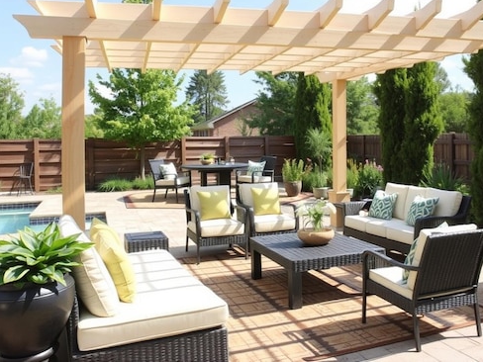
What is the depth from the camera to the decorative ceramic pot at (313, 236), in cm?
521.9
